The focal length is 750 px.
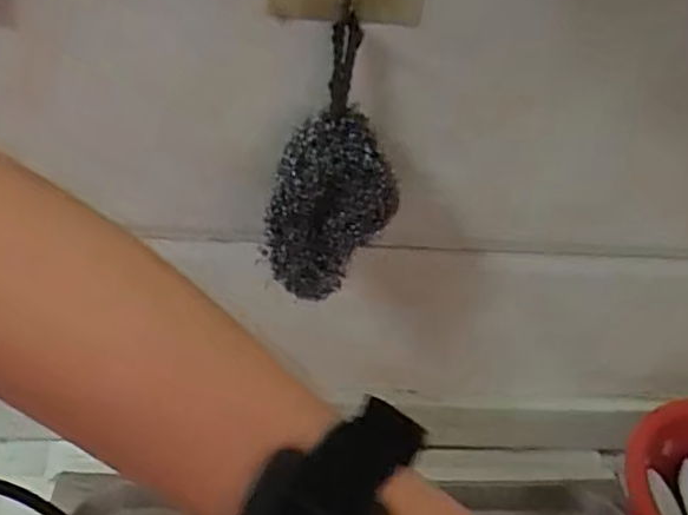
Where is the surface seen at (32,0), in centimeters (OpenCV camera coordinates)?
(-14.9, -12.3, 35.8)

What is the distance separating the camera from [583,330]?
516mm

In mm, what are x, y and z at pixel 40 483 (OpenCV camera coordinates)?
(-203, 152, 495)

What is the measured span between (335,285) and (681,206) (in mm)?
218

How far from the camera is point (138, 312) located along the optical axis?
208 millimetres

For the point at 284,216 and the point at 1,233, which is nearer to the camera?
the point at 1,233

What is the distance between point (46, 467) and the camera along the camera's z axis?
500mm

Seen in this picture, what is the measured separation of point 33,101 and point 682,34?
31.9 cm

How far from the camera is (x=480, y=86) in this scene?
0.367 metres

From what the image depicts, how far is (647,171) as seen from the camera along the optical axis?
1.428ft

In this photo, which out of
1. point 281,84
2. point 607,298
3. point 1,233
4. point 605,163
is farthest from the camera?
point 607,298

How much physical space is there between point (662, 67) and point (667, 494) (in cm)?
29.8

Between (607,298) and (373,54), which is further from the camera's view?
(607,298)

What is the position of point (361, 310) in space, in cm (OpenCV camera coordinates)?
(1.2, 3.6, 51.0)

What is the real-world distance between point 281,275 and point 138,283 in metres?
0.178

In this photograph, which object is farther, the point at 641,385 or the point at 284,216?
the point at 641,385

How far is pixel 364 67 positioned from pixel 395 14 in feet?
0.161

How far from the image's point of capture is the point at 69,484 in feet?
1.611

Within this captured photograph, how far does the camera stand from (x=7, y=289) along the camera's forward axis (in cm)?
21.1

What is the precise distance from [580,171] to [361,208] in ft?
0.446

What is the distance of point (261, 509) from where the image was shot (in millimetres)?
208

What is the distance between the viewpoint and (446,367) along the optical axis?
0.530m

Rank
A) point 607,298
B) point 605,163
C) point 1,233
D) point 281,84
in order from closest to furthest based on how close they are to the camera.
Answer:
point 1,233 < point 281,84 < point 605,163 < point 607,298
